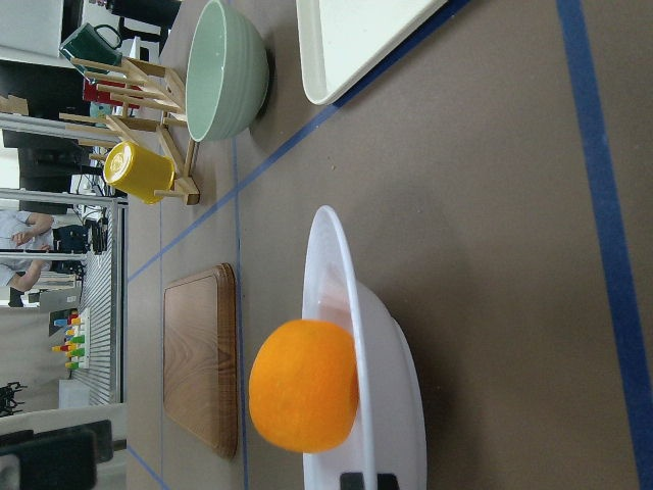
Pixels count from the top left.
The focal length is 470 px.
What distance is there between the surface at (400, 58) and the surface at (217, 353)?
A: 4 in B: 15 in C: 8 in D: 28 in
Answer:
B
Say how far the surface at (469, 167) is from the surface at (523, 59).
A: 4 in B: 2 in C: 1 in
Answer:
B
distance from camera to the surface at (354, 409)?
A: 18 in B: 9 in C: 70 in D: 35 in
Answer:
B
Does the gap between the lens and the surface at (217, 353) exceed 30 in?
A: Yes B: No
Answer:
B
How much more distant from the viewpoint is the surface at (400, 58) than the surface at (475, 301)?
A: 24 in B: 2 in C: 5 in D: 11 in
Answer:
B
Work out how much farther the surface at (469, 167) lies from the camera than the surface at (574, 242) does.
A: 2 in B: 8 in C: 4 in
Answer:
A
